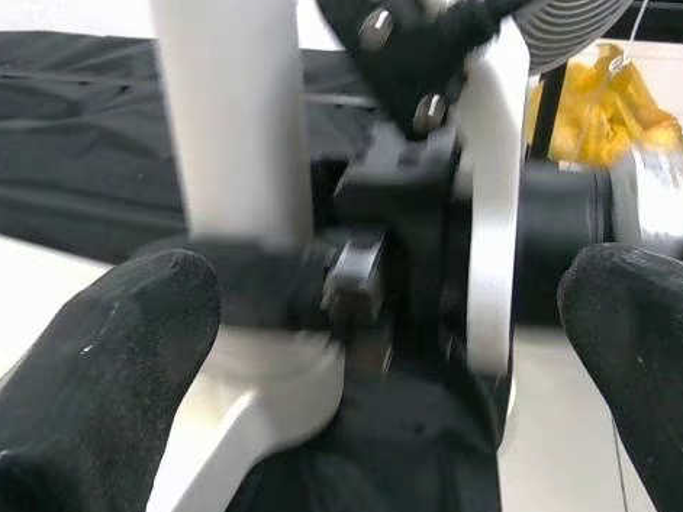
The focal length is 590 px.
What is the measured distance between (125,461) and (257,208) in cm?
10.8

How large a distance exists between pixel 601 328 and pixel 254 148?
0.10 m

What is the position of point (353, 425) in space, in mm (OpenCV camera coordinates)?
(4, 62, 214)

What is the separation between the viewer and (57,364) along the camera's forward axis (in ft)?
0.21

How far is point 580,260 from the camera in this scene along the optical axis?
0.325 ft

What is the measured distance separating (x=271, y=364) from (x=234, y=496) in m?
0.04

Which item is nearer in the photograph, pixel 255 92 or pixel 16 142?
pixel 255 92

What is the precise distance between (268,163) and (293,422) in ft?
0.30

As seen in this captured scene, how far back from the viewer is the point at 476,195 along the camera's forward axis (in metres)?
0.13

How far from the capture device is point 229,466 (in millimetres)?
182

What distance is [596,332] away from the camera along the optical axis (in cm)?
8.9

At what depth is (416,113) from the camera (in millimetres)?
129

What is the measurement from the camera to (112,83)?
18.03 inches

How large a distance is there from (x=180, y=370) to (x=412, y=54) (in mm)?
78

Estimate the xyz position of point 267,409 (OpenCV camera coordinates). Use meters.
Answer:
(-0.024, 0.051, 0.196)

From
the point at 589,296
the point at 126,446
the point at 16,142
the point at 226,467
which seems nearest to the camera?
the point at 126,446

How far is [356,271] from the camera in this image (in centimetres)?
13.4

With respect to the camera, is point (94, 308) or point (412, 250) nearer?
point (94, 308)

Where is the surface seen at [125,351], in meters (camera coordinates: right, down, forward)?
(-0.025, 0.011, 0.069)

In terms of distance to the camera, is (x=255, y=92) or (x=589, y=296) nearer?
(x=589, y=296)

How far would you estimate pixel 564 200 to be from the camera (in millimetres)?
148

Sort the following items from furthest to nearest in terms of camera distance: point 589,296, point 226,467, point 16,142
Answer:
1. point 16,142
2. point 226,467
3. point 589,296

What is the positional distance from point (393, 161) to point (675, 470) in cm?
8.8
